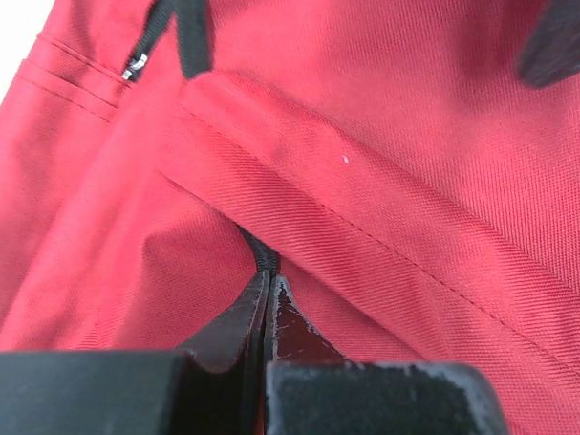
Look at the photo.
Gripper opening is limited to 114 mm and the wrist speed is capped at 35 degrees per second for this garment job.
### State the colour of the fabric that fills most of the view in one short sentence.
The fabric is red.

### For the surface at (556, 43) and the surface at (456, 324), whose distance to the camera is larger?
The surface at (456, 324).

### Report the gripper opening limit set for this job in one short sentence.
The gripper opening limit is 114 mm.

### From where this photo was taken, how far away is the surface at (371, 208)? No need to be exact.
5 in.

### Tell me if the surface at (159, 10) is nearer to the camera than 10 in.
Yes.

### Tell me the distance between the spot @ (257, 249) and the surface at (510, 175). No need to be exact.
4 in.

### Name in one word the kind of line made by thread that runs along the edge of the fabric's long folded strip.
Stitching

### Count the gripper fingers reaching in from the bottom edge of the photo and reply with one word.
Two

